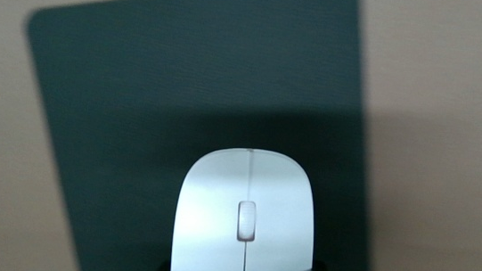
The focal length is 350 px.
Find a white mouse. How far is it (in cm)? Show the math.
Location: (244, 234)
Opposite edges: (172, 252), (312, 255)
Apparent size = √((312 − 172)² + (255 − 252)²) = 140 px
Actual size ≈ 5.4 cm
Depth = focal length × actual size / apparent size = 350 × 5.4 / 140 = 13.5 cm
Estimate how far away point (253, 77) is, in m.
0.169
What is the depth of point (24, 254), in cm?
19.3
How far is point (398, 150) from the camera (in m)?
0.175
